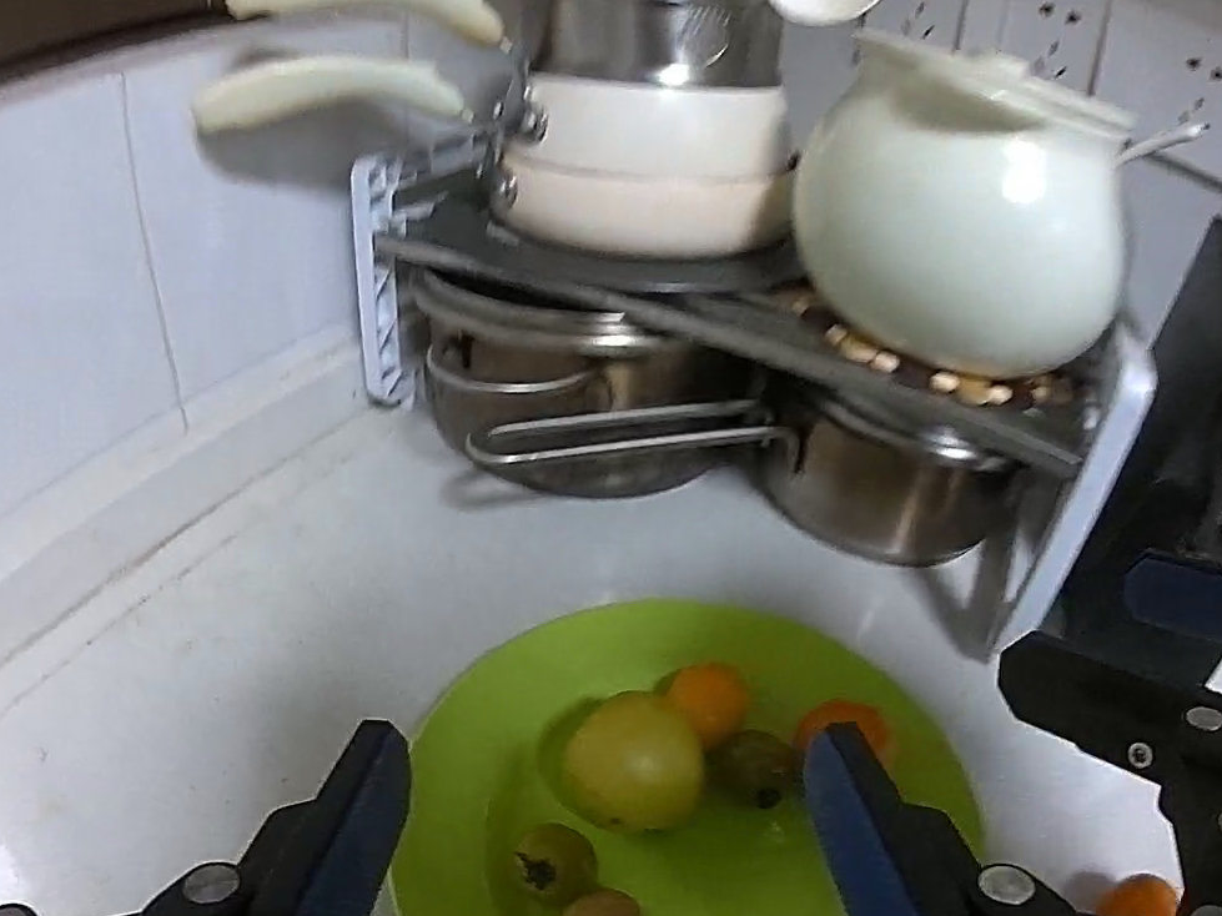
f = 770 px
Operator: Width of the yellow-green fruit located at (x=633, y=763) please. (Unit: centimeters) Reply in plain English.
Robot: The yellow-green fruit located at (x=633, y=763) is approximately 4.8 cm in width.
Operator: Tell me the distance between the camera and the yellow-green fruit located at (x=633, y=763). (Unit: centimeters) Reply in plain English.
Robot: From the viewpoint of this photo, the yellow-green fruit located at (x=633, y=763) is 24.6 cm away.
